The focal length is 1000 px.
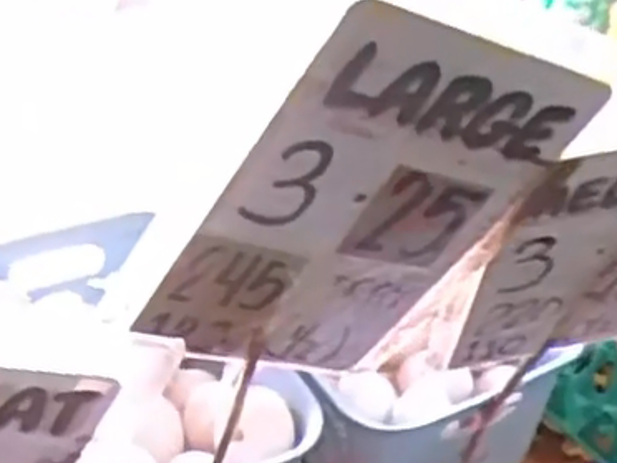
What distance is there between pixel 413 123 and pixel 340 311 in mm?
100

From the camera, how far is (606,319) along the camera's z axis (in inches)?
19.06

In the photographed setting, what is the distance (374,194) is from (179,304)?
0.081 m

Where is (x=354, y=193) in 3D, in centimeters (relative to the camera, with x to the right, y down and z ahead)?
(1.5, -1.3, 33.8)

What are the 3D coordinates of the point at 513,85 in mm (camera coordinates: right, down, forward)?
(65, -46, 317)

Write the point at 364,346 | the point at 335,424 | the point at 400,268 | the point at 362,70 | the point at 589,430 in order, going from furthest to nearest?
the point at 589,430, the point at 335,424, the point at 364,346, the point at 400,268, the point at 362,70

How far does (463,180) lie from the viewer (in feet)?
1.140

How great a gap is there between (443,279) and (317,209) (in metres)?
0.078

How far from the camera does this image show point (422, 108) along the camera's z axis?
0.315 metres

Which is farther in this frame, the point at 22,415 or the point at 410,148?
the point at 410,148

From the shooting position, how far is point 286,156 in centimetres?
31.7

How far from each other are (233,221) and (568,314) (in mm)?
200

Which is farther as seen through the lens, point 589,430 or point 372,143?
point 589,430

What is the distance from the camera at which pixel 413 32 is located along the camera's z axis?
288mm

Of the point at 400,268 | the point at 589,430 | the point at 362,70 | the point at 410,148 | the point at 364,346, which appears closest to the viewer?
the point at 362,70

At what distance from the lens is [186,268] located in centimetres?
34.7

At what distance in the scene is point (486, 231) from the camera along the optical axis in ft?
1.219

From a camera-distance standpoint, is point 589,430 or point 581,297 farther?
point 589,430

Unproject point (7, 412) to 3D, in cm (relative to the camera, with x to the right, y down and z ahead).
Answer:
(-8.9, 5.3, 29.3)

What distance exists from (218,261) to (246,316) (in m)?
0.036

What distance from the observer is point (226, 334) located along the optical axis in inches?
15.05

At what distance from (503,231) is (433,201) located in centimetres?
3.8

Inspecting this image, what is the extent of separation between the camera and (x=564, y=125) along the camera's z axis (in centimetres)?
33.6
